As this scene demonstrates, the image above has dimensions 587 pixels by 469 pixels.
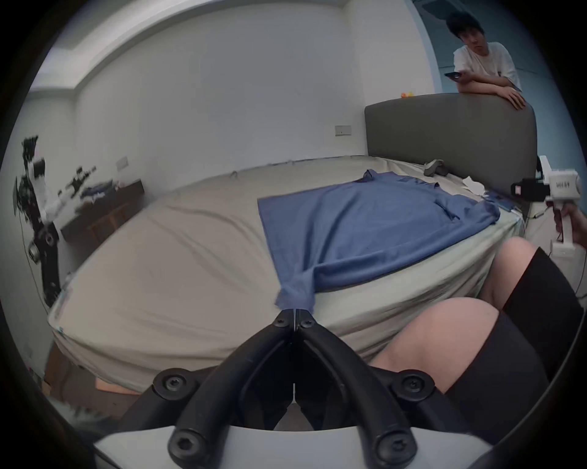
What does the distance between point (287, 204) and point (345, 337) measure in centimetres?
40.5

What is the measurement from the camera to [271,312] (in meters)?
0.209

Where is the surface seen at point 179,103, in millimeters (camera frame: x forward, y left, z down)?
(989, 979, -1136)

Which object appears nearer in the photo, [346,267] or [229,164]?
[346,267]

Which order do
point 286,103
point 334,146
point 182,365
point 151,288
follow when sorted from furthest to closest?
point 334,146
point 286,103
point 151,288
point 182,365

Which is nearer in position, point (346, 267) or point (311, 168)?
point (346, 267)

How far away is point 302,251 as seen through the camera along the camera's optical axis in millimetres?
304

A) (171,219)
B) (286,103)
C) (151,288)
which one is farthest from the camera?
(286,103)

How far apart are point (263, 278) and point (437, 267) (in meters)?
0.284

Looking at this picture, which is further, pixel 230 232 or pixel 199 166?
pixel 199 166

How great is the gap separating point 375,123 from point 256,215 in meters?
1.442

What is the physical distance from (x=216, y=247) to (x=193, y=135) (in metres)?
1.380

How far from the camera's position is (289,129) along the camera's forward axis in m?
1.327

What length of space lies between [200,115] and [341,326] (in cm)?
167.4

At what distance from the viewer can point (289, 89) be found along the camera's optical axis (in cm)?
114.4

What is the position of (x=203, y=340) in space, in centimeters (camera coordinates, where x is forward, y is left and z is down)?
(17.5, 11.4, 13.4)

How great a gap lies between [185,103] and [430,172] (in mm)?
1847

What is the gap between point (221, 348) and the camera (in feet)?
0.549

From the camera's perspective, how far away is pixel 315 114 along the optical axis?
4.246 ft

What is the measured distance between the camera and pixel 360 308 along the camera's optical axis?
7.41 inches

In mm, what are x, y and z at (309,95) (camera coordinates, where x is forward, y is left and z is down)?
(1194, -136, -1223)

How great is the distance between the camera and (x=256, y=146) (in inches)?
53.13

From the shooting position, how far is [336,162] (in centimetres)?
117.6
